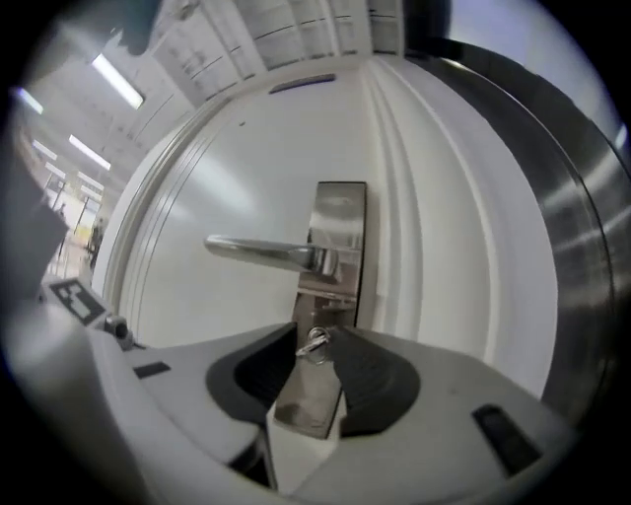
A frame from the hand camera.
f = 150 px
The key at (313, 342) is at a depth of 13.4 centimetres.
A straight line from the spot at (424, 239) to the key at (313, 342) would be 14.5 centimetres long.
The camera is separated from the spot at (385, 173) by 15.6 centimetres.
